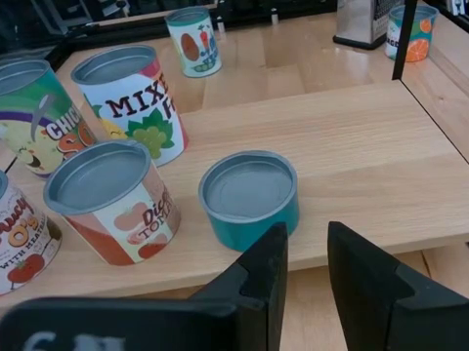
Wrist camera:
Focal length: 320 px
Input: Suppose the short teal can located at x=249, y=195 is centered in the frame; which way should the camera turn to center the Mixed Fruit can located at x=133, y=102 instead, left or right?
Output: left
Input: A list of the two items meant to run from right to left was accidentally written left to right. Which item heads that mistaken list, the Mixed Fruit can located at x=133, y=102 or the short teal can located at x=249, y=195?
Output: the Mixed Fruit can
